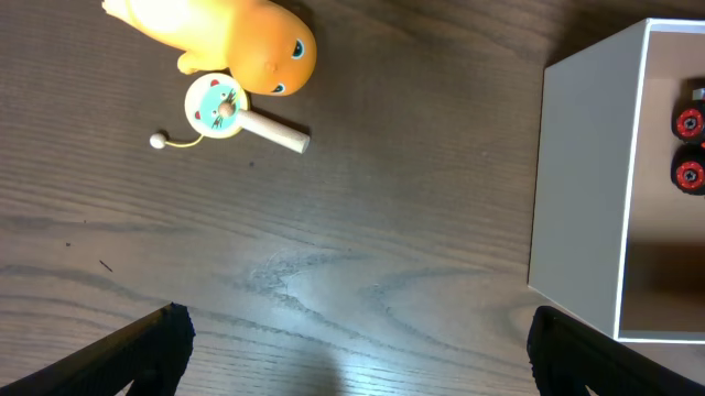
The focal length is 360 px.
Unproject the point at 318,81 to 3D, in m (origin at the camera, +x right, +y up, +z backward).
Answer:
(-0.030, 0.095, -0.289)

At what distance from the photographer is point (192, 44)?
24.0 cm

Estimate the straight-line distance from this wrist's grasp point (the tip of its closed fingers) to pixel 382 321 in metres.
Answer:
0.23

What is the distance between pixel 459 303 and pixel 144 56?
0.33m

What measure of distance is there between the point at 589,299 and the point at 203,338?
0.29m

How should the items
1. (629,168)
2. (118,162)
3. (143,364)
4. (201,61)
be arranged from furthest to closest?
(118,162) → (201,61) → (629,168) → (143,364)

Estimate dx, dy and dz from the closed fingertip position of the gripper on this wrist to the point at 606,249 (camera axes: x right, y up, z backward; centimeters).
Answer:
(15.0, 0.4, -11.5)

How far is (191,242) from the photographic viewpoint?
29.6 cm

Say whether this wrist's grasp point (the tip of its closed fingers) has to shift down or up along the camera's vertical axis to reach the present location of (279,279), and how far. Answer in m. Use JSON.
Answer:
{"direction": "down", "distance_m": 0.035}

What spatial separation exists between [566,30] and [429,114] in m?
0.13

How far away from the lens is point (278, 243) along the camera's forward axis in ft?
0.98

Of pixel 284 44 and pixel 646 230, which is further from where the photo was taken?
pixel 646 230

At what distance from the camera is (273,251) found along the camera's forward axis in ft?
0.98

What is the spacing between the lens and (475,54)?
0.958 ft

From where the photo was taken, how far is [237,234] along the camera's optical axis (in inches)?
11.69

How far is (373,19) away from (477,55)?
0.294 feet

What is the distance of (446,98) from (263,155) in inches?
6.19

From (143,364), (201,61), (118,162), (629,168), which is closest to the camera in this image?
(143,364)

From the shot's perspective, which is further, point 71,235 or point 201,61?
point 71,235

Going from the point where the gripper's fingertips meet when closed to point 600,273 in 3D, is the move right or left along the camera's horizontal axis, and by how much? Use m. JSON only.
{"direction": "right", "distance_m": 0.149}

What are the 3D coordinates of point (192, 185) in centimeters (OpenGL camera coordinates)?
(-13.4, 1.1, -29.2)

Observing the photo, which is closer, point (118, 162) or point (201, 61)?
point (201, 61)

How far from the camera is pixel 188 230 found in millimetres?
295

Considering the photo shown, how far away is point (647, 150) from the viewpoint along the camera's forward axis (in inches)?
11.89

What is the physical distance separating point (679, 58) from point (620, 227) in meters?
0.15

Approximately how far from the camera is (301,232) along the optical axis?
0.980ft

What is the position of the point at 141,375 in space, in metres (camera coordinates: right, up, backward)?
(-0.049, -0.041, -0.081)
